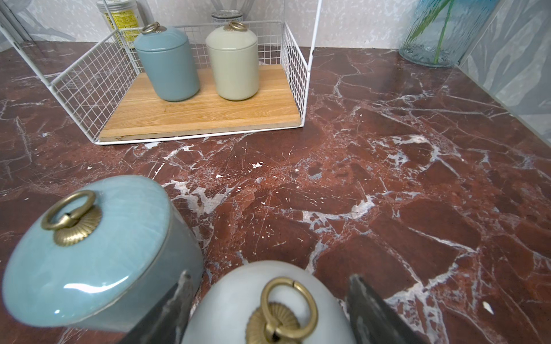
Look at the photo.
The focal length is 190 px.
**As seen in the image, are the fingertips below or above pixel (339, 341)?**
above

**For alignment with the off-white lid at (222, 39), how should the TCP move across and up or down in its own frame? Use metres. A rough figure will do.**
left by 0.06 / up by 0.12

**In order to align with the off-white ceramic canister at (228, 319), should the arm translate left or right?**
left

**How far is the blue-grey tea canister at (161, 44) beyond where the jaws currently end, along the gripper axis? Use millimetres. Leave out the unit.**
245

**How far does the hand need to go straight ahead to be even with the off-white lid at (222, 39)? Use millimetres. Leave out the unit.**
245

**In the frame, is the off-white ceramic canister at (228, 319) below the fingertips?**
yes

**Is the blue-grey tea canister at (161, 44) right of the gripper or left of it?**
left

